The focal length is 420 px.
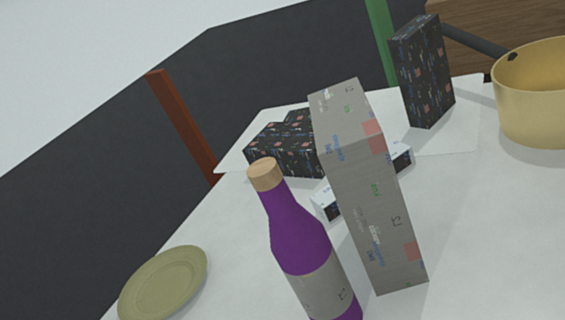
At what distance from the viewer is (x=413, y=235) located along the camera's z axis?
1.485 ft

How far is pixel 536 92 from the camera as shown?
1.798 feet

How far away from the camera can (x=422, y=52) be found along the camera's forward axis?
689 mm

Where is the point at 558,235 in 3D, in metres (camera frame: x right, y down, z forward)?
(0.316, 0.086, 0.474)

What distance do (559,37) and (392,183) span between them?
17.49 inches

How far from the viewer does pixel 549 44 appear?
653 millimetres

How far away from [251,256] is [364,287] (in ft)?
0.656

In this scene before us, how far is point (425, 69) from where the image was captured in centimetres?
70.2

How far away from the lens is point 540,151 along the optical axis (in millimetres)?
593

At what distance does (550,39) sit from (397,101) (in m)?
0.293

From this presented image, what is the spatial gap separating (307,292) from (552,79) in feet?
1.820

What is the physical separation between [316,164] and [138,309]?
36.5cm

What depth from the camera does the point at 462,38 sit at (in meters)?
0.740

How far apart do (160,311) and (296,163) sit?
0.327m

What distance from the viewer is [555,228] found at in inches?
19.02

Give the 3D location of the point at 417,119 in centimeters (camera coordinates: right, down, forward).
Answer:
(24.2, -7.2, 74.8)

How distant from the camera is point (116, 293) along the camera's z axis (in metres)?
1.999

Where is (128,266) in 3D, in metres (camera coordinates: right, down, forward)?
(-0.776, 0.538, 2.140)
